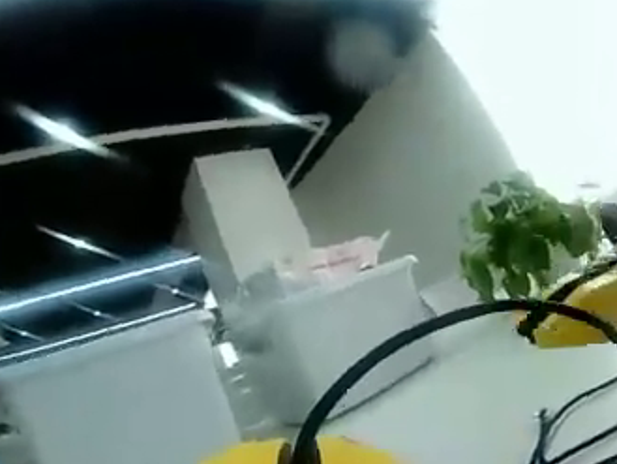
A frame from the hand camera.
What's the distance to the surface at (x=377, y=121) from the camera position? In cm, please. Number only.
334.7

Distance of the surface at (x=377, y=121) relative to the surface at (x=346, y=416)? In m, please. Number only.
3.020

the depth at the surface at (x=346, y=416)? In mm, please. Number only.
680

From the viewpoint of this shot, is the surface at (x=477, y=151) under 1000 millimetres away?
no

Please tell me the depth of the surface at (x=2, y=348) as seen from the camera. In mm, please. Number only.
4090

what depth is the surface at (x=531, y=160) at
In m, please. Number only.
2.294

